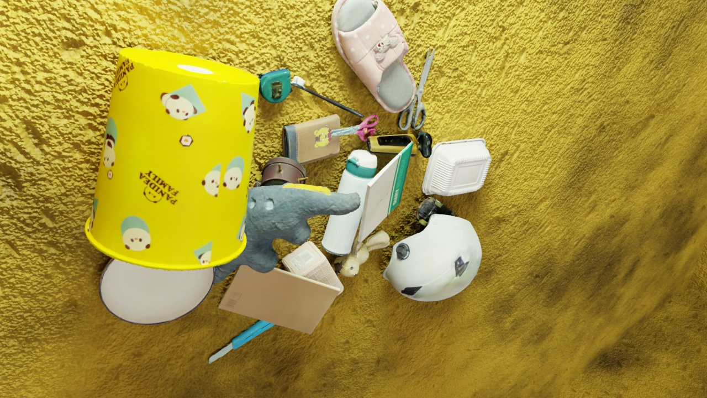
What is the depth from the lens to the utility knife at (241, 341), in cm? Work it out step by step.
Opposite edges: (208, 360), (269, 322)
Actual size across the line of sight ≈ 16.1 cm
Apparent size = √((269 − 208)² + (360 − 322)²) = 72 px
Focal length ≈ 510 px
Distance = focal length × actual size ÷ apparent size = 510 × 16.1 ÷ 72 = 114.0 cm
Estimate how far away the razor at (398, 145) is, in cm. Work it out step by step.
Opposite edges: (366, 140), (431, 146)
Actual size across the line of sight ≈ 13.6 cm
Apparent size = √((431 − 366)² + (146 − 140)²) = 65 px
Distance = focal length × actual size ÷ apparent size = 510 × 13.6 ÷ 65 = 106.7 cm
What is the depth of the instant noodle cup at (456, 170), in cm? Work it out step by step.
Opposite edges: (426, 167), (489, 166)
Actual size across the line of sight ≈ 15.0 cm
Apparent size = √((489 − 426)² + (167 − 166)²) = 63 px
Distance = focal length × actual size ÷ apparent size = 510 × 15.0 ÷ 63 = 121.4 cm
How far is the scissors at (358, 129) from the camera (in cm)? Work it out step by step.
Opposite edges: (330, 136), (378, 118)
Actual size across the line of sight ≈ 10.0 cm
Apparent size = √((378 − 330)² + (136 − 118)²) = 51 px
Distance = focal length × actual size ÷ apparent size = 510 × 10.0 ÷ 51 = 100.0 cm
